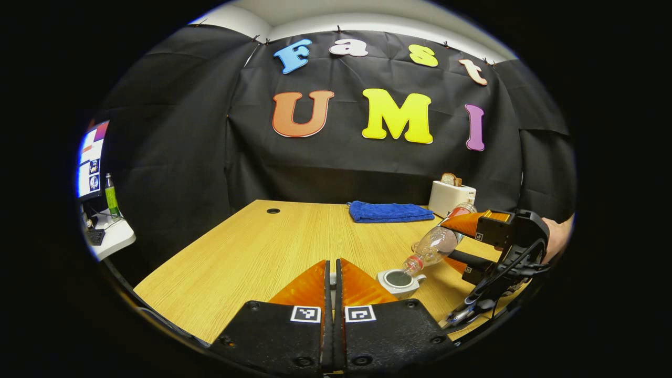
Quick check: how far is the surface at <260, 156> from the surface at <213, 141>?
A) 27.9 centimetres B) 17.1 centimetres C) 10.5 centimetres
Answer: A) 27.9 centimetres
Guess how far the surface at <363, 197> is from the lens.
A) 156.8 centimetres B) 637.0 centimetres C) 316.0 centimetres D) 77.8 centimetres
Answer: D) 77.8 centimetres
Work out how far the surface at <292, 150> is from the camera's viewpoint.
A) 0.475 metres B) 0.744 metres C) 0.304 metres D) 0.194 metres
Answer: B) 0.744 metres
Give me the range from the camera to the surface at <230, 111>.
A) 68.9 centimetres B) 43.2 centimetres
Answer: A) 68.9 centimetres
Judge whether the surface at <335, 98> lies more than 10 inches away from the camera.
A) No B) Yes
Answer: B) Yes
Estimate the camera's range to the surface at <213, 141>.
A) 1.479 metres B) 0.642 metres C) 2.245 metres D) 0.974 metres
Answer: B) 0.642 metres
